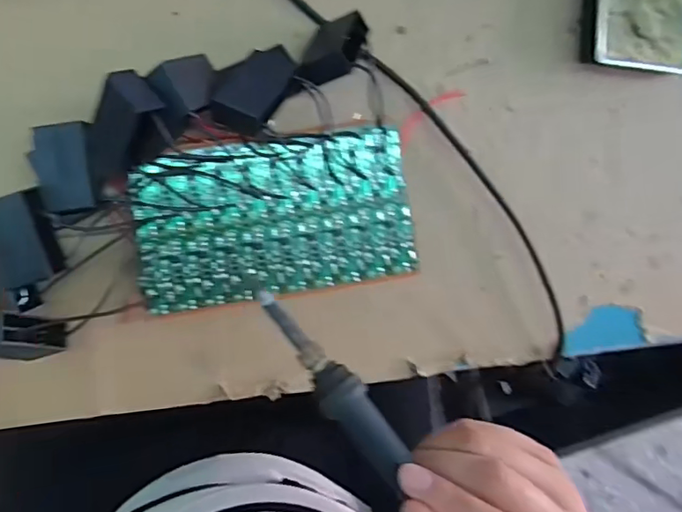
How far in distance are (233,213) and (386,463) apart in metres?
0.145

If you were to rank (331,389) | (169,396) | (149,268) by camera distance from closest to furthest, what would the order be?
(331,389) < (149,268) < (169,396)

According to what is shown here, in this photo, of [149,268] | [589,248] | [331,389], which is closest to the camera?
[331,389]

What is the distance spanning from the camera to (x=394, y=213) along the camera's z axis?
33.1cm

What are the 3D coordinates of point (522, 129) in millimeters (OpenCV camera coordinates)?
(117, -87, 384)

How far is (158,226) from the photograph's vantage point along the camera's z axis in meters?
0.291

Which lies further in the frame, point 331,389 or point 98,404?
point 98,404

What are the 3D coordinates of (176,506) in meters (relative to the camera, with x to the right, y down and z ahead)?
(-0.121, 0.178, 0.397)

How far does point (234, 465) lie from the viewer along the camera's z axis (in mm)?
424

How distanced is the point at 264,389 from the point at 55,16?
0.869 feet

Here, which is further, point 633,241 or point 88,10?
point 633,241

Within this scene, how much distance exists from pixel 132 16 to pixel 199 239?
147 millimetres

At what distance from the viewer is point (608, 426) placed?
134.0 cm

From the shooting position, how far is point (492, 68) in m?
0.377

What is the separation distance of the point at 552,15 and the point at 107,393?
377 millimetres

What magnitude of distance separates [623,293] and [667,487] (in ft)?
3.930

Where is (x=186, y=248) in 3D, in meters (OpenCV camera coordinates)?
(-0.089, -0.004, 0.297)

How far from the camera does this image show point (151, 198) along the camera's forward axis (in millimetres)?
289

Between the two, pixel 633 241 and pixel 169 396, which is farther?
pixel 633 241

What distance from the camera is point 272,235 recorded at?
31.0 cm

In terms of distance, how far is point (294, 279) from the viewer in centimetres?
31.7

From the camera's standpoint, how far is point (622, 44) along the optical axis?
1.234 ft

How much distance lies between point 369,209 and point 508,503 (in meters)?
0.155
